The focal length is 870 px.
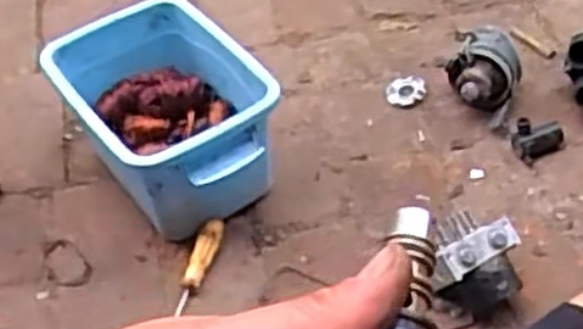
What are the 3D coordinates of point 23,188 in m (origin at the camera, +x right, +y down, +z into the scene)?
(-0.339, 0.030, 1.124)

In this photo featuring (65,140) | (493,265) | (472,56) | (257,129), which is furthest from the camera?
(65,140)

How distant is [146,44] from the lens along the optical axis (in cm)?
111.8

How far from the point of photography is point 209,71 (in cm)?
108.4

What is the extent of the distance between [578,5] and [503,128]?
288mm

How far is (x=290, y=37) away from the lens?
128.9 cm

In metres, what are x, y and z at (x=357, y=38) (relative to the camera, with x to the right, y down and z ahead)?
(0.096, -0.185, 1.267)

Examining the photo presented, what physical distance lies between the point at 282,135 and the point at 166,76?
0.170 metres

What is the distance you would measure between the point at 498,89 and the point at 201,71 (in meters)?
0.378

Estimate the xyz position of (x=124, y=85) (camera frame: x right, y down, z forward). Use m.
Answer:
(-0.209, -0.099, 1.103)

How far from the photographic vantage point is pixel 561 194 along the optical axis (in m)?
0.998

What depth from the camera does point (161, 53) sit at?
111.5cm

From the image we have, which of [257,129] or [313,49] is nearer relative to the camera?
[257,129]

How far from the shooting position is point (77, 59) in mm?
1106

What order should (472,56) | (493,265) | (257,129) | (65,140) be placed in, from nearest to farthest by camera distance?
(493,265), (257,129), (472,56), (65,140)

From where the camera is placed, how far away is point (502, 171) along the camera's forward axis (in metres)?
1.037

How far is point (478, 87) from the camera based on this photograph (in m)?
1.064

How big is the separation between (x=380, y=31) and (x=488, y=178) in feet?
1.089

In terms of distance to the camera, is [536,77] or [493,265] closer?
[493,265]

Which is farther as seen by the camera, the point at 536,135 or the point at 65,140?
the point at 65,140

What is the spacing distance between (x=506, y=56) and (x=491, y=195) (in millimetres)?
182

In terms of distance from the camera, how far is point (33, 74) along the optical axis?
4.167ft

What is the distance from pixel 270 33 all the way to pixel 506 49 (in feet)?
1.236
